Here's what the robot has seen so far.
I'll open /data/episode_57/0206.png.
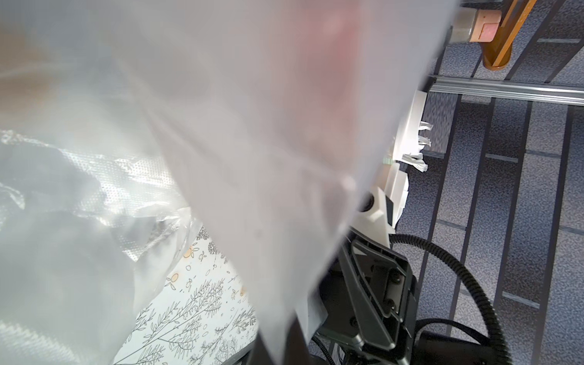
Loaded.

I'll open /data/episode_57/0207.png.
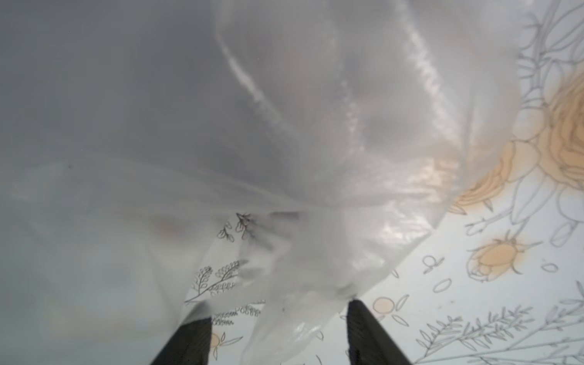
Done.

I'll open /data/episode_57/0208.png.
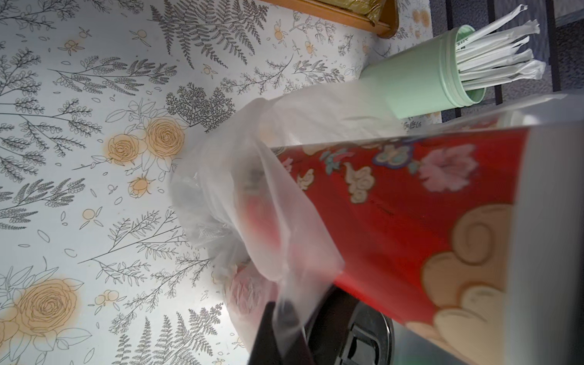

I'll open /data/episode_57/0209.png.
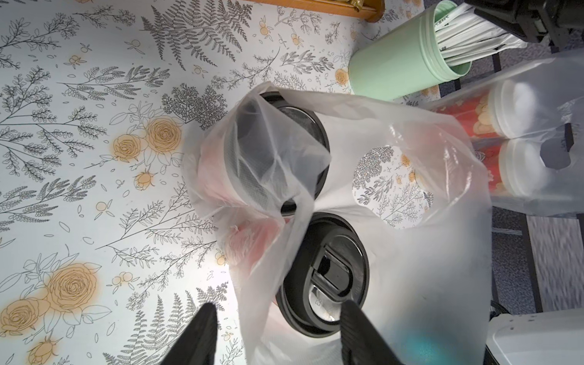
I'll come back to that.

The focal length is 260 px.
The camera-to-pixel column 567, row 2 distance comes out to 27 cm.
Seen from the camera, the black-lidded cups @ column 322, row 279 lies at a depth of 20 cm.
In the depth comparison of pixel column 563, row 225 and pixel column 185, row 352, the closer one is pixel column 185, row 352.
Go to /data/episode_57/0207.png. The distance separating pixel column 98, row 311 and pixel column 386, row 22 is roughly 17 cm.
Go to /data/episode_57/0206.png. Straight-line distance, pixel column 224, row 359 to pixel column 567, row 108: 97 cm.
